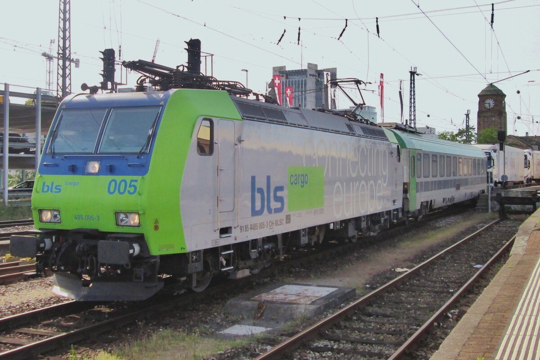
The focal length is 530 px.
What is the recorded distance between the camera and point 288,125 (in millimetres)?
10625

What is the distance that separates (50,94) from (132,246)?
29585 mm

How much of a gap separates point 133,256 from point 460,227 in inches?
655

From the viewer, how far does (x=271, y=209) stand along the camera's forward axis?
995 cm

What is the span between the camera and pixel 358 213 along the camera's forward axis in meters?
14.2

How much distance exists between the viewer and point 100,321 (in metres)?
7.50

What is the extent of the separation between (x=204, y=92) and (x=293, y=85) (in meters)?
68.8

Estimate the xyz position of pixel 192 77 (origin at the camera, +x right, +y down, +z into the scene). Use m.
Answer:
(-1.29, -1.72, 8.96)

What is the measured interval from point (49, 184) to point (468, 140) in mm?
63024

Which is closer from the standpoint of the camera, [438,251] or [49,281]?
[49,281]

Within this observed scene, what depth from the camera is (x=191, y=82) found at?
29.6ft

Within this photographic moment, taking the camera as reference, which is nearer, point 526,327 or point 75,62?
point 526,327

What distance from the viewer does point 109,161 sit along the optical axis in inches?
303

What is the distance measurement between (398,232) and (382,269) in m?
6.84

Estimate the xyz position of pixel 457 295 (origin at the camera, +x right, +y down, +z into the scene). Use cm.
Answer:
(334, 206, 952)

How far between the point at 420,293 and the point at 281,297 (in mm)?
3038

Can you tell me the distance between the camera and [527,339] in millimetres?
5609

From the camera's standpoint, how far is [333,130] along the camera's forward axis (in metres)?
12.7

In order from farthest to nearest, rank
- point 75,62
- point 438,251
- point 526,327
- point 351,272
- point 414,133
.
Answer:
point 75,62, point 414,133, point 438,251, point 351,272, point 526,327

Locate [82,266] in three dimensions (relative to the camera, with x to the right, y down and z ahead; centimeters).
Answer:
(-270, 124, 770)

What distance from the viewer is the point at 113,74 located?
30.3 ft

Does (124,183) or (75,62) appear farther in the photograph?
(75,62)

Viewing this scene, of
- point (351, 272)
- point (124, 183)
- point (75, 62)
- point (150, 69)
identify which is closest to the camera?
point (124, 183)
